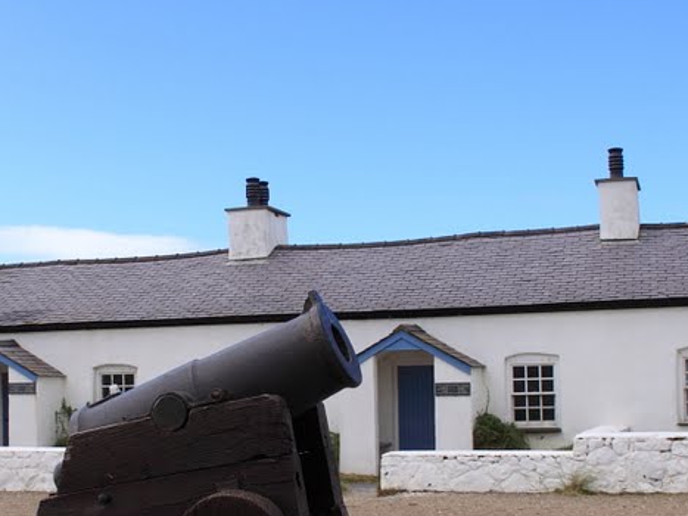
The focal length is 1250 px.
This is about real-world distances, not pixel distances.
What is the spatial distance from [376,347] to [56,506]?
11917 mm

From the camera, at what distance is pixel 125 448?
6.32 m

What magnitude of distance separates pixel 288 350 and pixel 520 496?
8.98 metres

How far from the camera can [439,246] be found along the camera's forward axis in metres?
21.5

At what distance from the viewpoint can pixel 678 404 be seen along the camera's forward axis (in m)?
18.3

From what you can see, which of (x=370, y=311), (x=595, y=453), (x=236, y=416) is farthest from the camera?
(x=370, y=311)

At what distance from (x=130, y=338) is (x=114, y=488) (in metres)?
14.1

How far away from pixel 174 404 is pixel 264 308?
1339cm

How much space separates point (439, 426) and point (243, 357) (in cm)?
1175

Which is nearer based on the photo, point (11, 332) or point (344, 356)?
point (344, 356)

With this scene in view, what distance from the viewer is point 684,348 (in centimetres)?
1832

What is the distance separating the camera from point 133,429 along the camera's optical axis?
6.31 m

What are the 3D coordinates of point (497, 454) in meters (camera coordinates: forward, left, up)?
(14.88, -1.77, -2.30)

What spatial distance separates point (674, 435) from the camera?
14.6 metres

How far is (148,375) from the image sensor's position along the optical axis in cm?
1977

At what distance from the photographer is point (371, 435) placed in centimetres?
1820

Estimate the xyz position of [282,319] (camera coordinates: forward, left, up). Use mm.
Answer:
(19118, 944, -933)

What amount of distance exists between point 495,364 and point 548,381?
0.79m

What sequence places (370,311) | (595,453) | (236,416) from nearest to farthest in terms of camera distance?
(236,416) → (595,453) → (370,311)

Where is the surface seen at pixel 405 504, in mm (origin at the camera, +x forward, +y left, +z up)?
(13871, -677, -2720)

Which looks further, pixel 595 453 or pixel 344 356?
pixel 595 453

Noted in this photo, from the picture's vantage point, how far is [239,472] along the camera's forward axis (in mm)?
6154

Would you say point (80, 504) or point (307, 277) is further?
point (307, 277)
